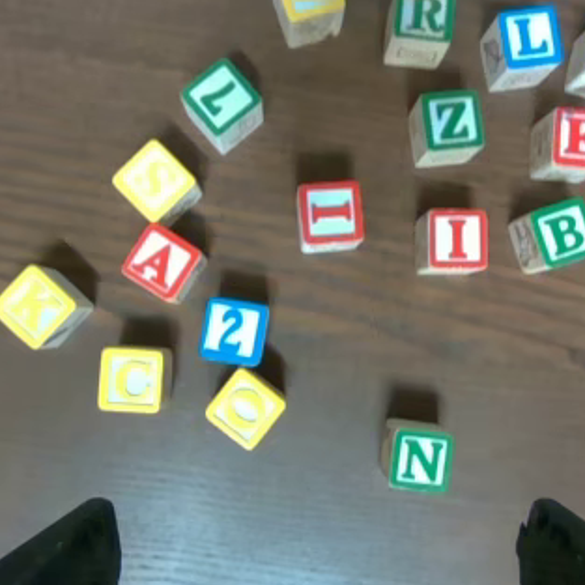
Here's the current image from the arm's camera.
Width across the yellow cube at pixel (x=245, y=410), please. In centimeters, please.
about 3.0 cm

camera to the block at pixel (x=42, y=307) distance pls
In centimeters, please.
about 29.1 cm

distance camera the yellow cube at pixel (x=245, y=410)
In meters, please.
about 0.298 m

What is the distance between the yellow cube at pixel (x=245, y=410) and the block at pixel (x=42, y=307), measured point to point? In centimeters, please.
about 11.0 cm

